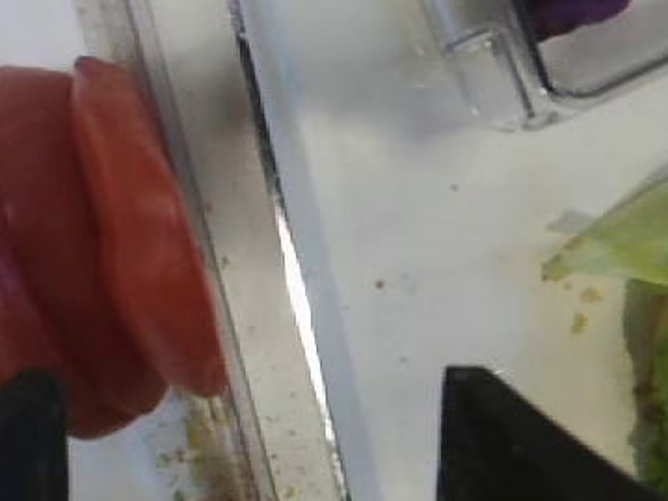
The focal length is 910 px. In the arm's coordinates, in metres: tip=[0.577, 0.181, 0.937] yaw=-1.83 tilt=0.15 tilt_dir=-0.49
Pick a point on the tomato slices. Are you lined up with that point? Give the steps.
Tomato slices: pixel (51, 265)
Spot straight below the gripper: (232, 240)
Error right in the image ≈ -0.035 m
Error up in the image ≈ 0.010 m (measured parallel to the ground, though from here the point appears below the landing spot)
Image right, in the arm's axes = (cos(yaw), sin(yaw)) = (cos(-1.83), sin(-1.83)) = (-0.256, -0.967)
Image up, in the arm's axes = (-sin(yaw), cos(yaw)) = (0.967, -0.256)
Move = error right * image right + error up * image up = -0.035 * (-0.256, -0.967) + 0.010 * (0.967, -0.256) = (0.019, 0.031) m
Goal = tip + move = (0.577, 0.181) + (0.019, 0.031) = (0.596, 0.212) m
Length of the move = sqrt(0.019^2 + 0.031^2) = 0.036 m
Lined up (within 0.02 m)? 0.036 >= 0.02, so no
